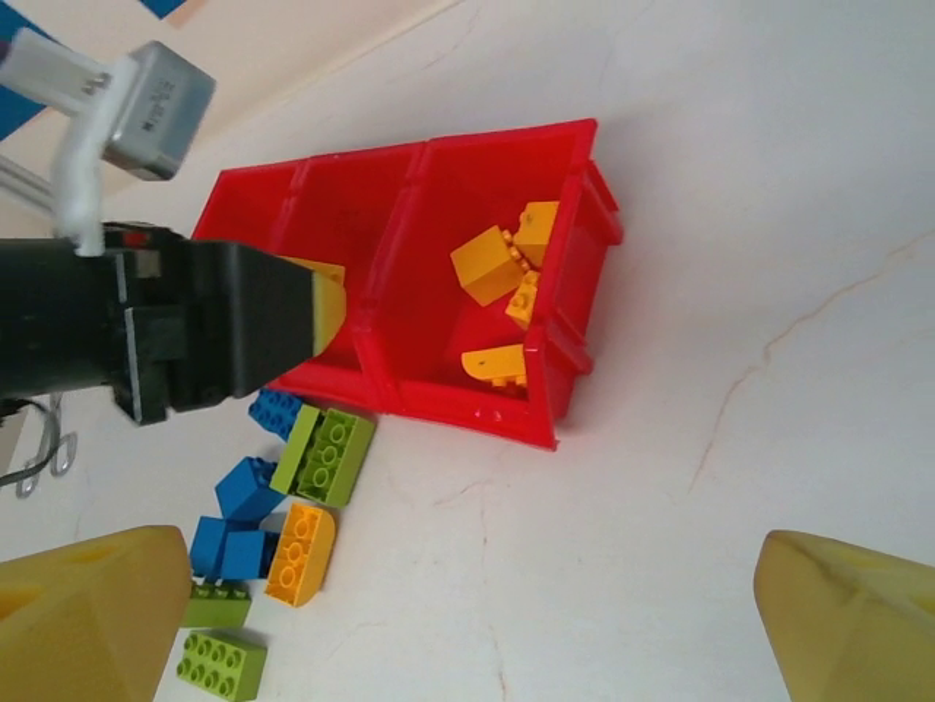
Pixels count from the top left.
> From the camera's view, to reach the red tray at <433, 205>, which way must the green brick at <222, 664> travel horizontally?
right
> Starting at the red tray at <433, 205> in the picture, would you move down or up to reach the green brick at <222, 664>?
down
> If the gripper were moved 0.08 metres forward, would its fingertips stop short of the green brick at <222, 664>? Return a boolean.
True
